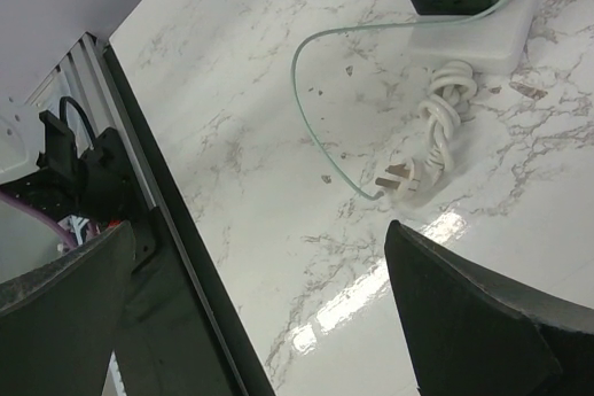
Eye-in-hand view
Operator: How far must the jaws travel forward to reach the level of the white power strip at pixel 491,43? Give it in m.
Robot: 0.196m.
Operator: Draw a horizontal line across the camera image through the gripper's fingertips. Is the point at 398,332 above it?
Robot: No.
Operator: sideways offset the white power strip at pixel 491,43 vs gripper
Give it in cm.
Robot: Roughly 16.6cm to the right.
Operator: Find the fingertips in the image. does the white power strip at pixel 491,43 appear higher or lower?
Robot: The white power strip at pixel 491,43 is higher in the image.
